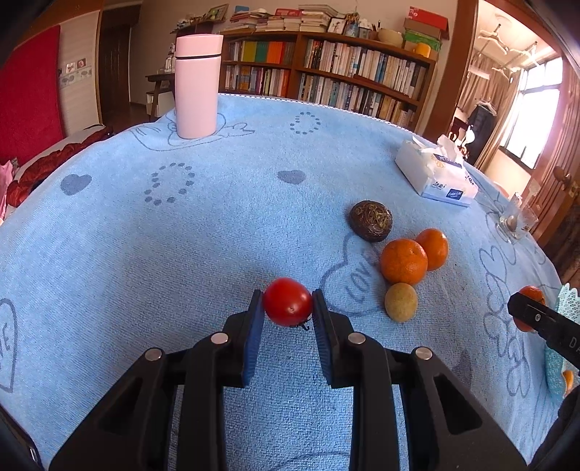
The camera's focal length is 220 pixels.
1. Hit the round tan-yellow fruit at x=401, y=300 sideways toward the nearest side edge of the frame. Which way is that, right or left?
right
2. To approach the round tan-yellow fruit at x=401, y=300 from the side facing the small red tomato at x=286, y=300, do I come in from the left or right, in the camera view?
left
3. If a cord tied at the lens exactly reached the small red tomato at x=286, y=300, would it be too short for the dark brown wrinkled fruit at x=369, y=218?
yes
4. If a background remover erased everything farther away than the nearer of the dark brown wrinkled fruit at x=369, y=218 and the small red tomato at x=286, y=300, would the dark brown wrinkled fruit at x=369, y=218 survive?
no
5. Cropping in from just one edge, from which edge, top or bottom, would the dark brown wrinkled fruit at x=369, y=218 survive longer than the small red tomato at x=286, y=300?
bottom
